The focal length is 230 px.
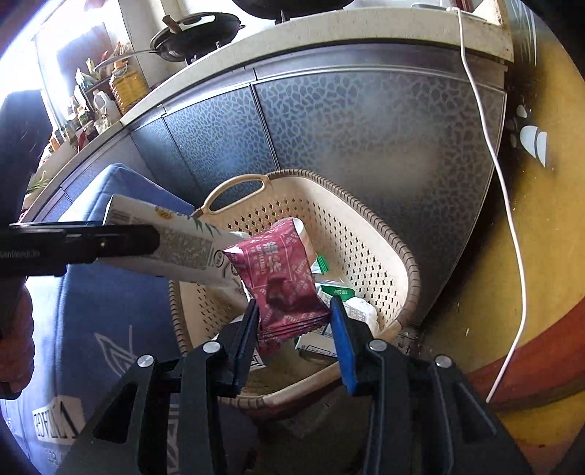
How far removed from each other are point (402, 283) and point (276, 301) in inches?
5.20

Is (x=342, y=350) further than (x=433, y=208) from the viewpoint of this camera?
No

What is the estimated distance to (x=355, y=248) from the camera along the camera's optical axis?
28.7 cm

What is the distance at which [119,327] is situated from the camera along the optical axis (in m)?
0.157

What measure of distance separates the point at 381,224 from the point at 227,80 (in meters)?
0.360

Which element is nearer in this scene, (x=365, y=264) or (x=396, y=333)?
(x=396, y=333)

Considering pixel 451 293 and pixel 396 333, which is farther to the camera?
pixel 451 293

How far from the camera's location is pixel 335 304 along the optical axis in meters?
0.112

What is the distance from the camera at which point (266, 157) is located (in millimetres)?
412

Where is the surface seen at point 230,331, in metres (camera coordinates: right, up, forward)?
(-0.028, -0.035, 0.089)

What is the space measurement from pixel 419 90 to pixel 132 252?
312 millimetres

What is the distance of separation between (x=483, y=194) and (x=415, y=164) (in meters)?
0.109

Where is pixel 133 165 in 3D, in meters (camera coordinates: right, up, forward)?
(-0.701, 0.364, 0.738)

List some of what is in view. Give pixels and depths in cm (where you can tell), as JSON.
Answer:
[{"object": "beige perforated basket", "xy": [369, 234], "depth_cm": 23.5}, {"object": "dark red snack wrapper", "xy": [285, 281], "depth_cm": 11.4}, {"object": "stone counter", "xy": [329, 32]}, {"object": "blue cushion", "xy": [98, 311]}]

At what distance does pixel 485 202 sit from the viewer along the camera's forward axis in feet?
0.765

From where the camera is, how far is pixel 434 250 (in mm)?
341

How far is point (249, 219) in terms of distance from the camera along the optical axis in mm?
356

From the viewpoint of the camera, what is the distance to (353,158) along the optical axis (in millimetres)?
313
